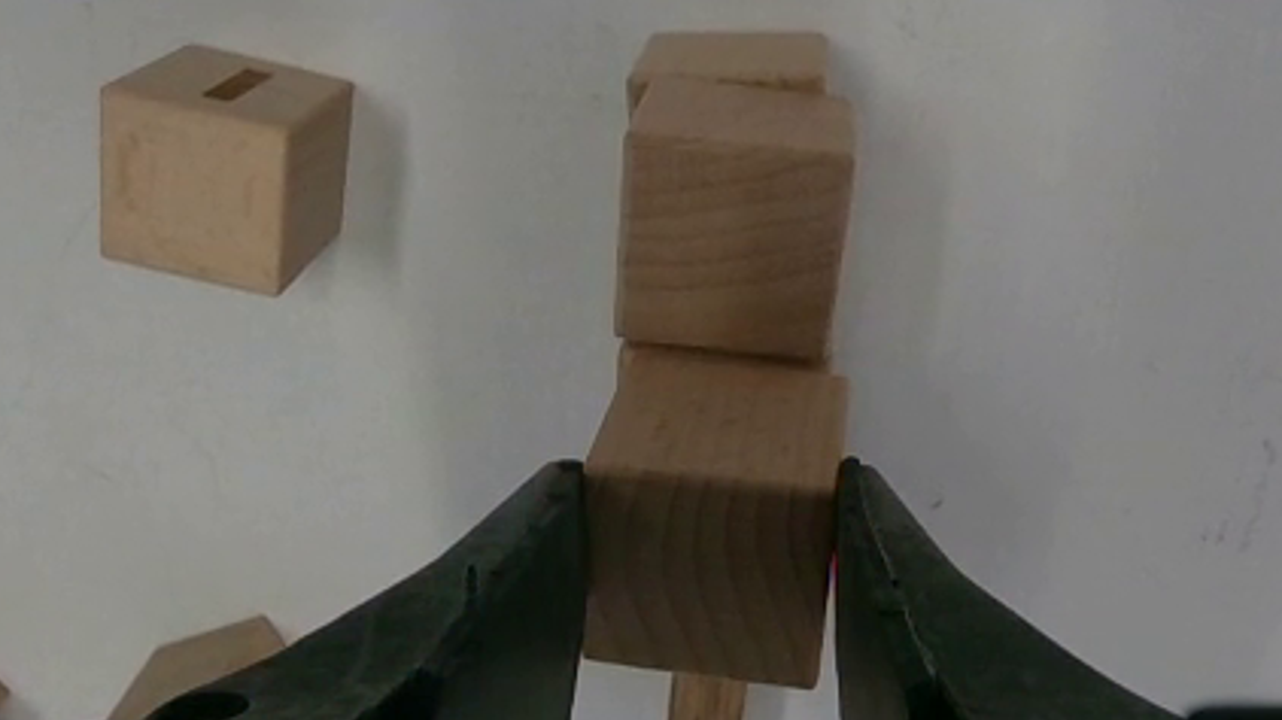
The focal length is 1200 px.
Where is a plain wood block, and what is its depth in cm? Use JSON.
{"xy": [171, 663], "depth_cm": 26.2}
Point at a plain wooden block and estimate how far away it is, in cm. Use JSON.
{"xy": [712, 463], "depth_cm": 14.3}
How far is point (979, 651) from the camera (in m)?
0.087
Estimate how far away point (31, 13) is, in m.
0.206
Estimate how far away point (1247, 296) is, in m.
0.221
